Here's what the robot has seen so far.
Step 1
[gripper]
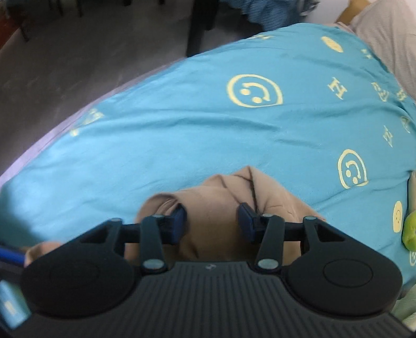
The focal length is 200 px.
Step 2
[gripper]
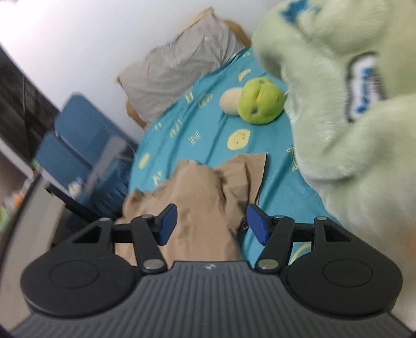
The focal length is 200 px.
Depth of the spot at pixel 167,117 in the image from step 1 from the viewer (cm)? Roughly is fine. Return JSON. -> {"result_cm": 23}
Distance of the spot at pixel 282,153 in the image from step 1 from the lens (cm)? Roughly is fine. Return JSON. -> {"result_cm": 24}
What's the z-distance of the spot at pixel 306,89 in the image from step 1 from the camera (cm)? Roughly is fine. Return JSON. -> {"result_cm": 30}
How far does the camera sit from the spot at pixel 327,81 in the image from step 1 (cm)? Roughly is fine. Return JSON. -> {"result_cm": 32}
